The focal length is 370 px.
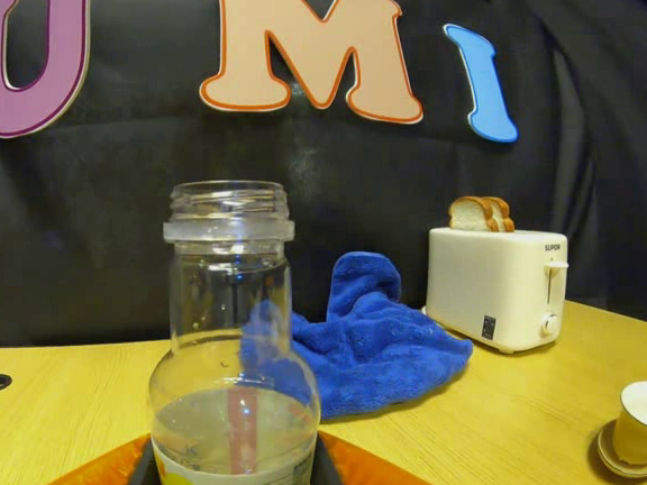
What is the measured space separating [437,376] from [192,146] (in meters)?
0.379

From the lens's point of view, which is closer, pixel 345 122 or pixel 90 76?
pixel 90 76

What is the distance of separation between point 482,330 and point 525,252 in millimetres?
122

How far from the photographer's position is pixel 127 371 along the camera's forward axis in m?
0.308

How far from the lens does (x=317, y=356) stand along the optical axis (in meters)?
0.319

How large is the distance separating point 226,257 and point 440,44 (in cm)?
67.1

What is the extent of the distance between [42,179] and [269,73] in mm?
318

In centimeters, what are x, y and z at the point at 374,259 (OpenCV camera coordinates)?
(7.1, 2.6, 49.0)

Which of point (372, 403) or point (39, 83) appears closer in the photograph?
point (372, 403)

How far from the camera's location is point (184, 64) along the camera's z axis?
373 millimetres

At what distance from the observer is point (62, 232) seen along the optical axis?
13.51 inches

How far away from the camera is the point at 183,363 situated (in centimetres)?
9.1

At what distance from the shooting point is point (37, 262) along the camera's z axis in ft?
1.092

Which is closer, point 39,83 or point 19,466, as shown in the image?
point 19,466

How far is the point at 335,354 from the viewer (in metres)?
0.324

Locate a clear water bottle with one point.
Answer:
(234, 401)

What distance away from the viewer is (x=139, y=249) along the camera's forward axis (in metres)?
0.383

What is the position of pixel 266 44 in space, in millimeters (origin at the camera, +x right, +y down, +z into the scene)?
(-55, -299, 405)
